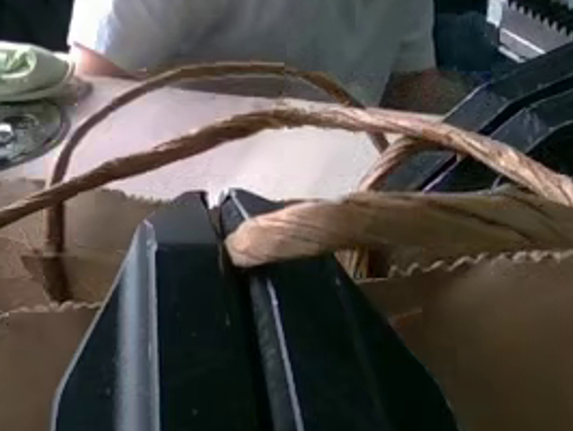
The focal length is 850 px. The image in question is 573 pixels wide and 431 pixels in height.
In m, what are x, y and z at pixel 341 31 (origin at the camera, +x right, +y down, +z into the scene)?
(0.055, -0.192, 0.896)

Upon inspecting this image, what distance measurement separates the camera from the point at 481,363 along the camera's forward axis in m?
0.09

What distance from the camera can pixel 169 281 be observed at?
75mm

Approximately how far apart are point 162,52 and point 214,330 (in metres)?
0.76

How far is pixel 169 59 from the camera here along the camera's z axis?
0.81 metres

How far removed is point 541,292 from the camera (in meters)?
0.09

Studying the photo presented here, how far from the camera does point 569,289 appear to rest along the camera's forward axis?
9.2 cm

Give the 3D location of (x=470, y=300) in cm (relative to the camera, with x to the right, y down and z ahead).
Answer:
(1.9, 0.9, 9.2)

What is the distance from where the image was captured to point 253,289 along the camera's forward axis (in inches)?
3.03

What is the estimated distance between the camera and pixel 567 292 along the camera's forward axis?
0.09m

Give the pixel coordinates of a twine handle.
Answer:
(319,119)

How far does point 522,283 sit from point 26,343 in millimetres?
60

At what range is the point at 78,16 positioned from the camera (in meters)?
0.83
